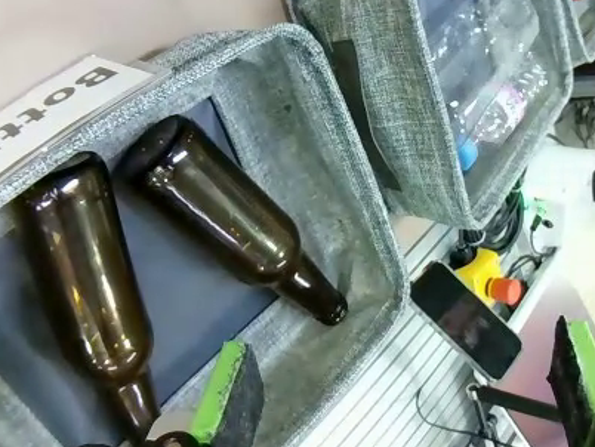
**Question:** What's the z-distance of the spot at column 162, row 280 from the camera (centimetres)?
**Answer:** 34.0 cm from the camera.

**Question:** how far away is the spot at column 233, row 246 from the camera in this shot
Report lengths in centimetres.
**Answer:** Looks like 32.3 cm.

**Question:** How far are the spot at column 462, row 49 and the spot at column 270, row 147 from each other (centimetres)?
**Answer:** Looks like 23.6 cm.

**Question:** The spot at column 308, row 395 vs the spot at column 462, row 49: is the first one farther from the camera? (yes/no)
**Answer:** No.

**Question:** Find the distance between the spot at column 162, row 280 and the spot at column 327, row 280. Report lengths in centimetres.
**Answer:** I'd say 12.0 cm.

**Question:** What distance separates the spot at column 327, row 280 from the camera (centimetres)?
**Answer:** Roughly 38.9 cm from the viewpoint.

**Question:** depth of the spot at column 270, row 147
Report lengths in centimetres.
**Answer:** Estimated at 36.7 cm.

